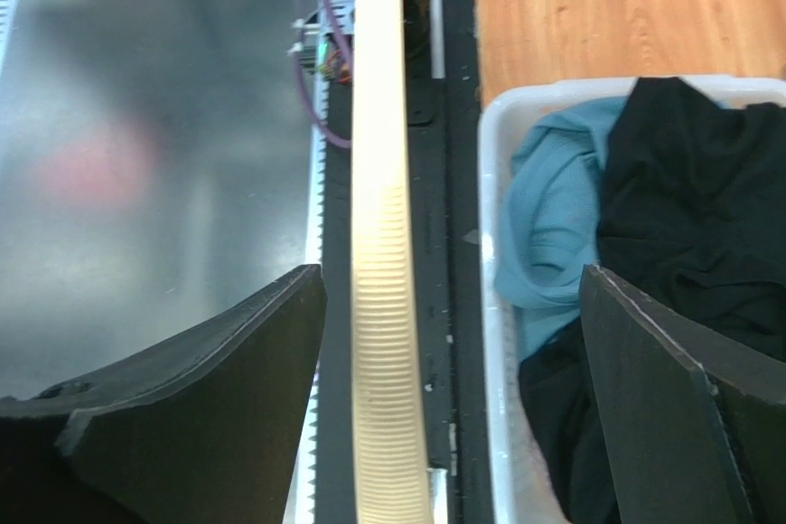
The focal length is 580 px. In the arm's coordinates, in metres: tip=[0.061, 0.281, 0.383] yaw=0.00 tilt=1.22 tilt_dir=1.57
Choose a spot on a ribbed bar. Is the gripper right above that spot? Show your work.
Ribbed bar: at (379, 224)
Going straight down, the gripper lands at: (460, 371)
Error right in the image ≈ -0.016 m
Error up in the image ≈ 0.009 m
Image right, in the arm's axes = (cos(yaw), sin(yaw)) = (cos(0.00), sin(0.00)) = (1.000, 0.000)
Image up, in the arm's axes = (-sin(yaw), cos(yaw)) = (0.000, 1.000)
Move = error right · image right + error up · image up = -0.016 · (1.000, 0.000) + 0.009 · (0.000, 1.000) = (-0.016, 0.009) m
Goal = tip + move = (0.061, 0.281) + (-0.016, 0.009) = (0.045, 0.290) m
Distance to move = √((-0.016)² + 0.009²) = 0.018 m
Lined up (within 0.02 m)? 0.018 < 0.02, so yes
